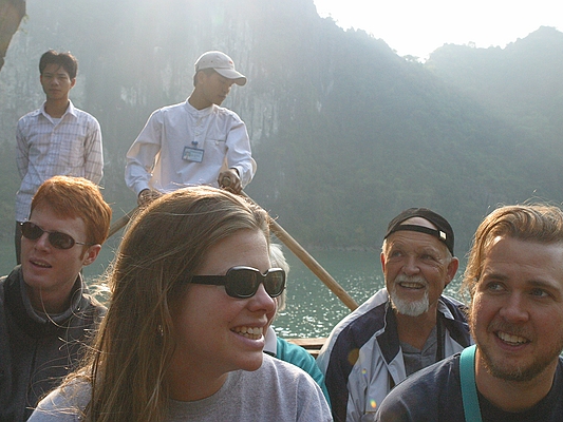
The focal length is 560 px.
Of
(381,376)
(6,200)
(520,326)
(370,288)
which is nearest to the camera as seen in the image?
(520,326)

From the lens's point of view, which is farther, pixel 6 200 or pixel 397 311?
pixel 6 200

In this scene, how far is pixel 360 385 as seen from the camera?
2.23m

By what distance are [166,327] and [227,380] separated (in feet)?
0.61

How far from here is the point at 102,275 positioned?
144 centimetres

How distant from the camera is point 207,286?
1140 mm

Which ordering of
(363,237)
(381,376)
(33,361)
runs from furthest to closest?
(363,237), (381,376), (33,361)

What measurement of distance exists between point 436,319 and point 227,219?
1585mm

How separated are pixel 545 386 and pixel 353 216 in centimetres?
6574

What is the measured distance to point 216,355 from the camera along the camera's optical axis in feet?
3.73

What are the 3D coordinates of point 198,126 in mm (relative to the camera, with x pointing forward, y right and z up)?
(3710, -550, 560)

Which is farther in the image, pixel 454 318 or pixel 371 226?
pixel 371 226

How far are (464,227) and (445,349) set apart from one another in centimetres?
5852

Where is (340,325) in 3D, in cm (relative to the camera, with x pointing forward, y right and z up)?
(235, 25, -48)

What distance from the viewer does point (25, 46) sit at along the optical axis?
67237 mm

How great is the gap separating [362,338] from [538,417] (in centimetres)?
95

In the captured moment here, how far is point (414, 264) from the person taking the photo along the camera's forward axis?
250cm

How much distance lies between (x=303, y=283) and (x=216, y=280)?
21.4 meters

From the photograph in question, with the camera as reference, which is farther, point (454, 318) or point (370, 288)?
point (370, 288)

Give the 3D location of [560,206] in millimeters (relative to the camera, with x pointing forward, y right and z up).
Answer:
(1876, 943, 16)

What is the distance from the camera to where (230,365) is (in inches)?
44.5

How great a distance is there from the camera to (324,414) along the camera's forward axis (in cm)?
121

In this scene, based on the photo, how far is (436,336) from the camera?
2.43m
